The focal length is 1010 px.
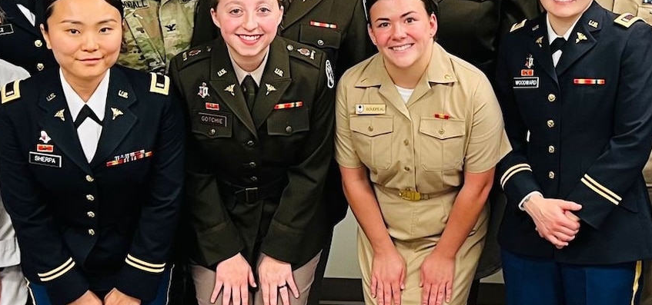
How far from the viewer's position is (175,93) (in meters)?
2.78

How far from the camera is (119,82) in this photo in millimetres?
2680

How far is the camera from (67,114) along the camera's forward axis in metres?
2.63

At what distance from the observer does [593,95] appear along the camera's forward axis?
2.52 m

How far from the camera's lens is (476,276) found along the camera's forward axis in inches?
113

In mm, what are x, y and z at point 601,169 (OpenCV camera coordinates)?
(695, 43, 2509)

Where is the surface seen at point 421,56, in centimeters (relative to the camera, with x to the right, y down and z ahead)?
(25, -25, 261)

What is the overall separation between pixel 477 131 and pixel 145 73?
90 cm

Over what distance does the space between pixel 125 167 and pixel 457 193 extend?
0.87 metres

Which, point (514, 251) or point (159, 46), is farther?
point (159, 46)

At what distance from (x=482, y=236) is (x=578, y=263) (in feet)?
1.07

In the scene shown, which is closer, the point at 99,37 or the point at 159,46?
the point at 99,37

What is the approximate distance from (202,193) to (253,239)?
0.62 ft

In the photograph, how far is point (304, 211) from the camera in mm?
2790

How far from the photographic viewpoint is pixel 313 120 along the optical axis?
109 inches

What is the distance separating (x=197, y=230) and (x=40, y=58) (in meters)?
0.74

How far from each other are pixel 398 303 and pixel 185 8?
1148mm

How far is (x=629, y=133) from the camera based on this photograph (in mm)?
2503

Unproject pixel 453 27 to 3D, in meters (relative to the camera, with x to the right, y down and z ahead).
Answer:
(0.38, -0.37, 2.99)

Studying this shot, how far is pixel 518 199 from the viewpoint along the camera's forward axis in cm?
261
